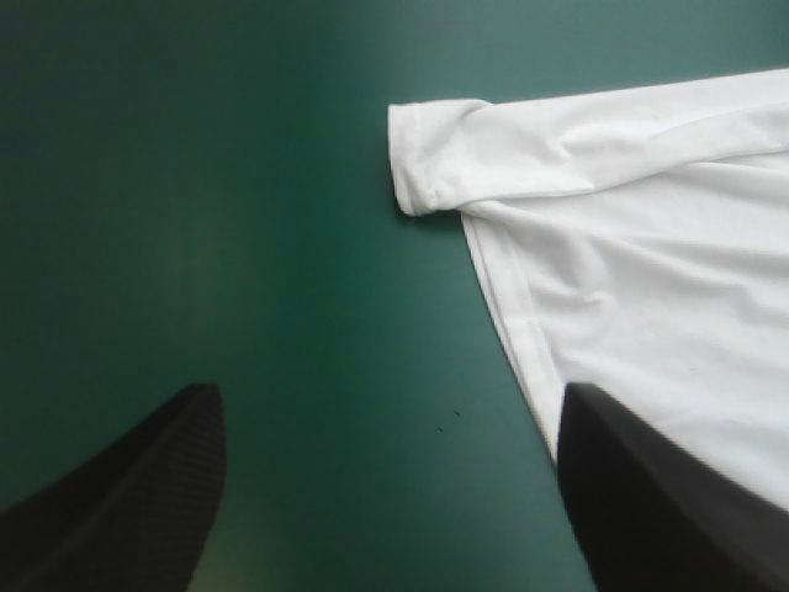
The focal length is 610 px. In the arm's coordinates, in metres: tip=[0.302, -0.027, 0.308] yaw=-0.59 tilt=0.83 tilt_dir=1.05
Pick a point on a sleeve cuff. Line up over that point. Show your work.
Sleeve cuff: pixel (432, 154)
Going straight down, the gripper lands at: (434, 520)
Error right in the image: about 0.013 m
Error up in the image: about 0.234 m
Image right, in the arm's axes = (cos(yaw), sin(yaw)) = (cos(-0.59), sin(-0.59)) = (0.831, -0.556)
Image up, in the arm's axes = (-sin(yaw), cos(yaw)) = (0.556, 0.831)
Move = error right * image right + error up * image up = 0.013 * (0.831, -0.556) + 0.234 * (0.556, 0.831) = (0.141, 0.187) m
Goal = tip + move = (0.302, -0.027) + (0.141, 0.187) = (0.443, 0.160) m
Length of the move = sqrt(0.141^2 + 0.187^2) = 0.234 m
Already lined up (within 0.02 m)? 0.234 >= 0.02, so no
